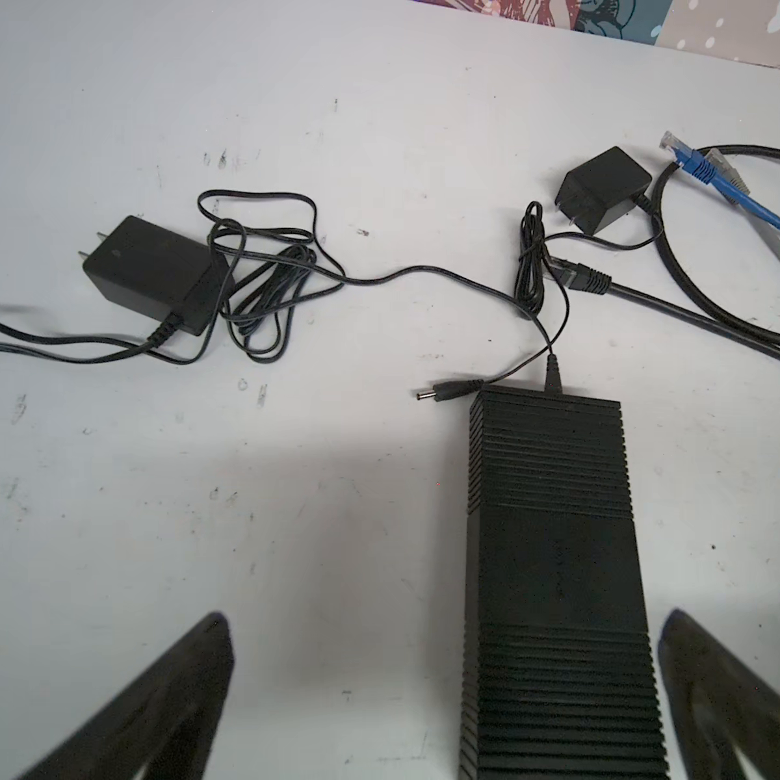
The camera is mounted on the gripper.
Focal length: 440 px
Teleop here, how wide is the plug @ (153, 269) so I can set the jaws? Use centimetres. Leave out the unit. 3.9
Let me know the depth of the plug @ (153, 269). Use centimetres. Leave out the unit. 19.9
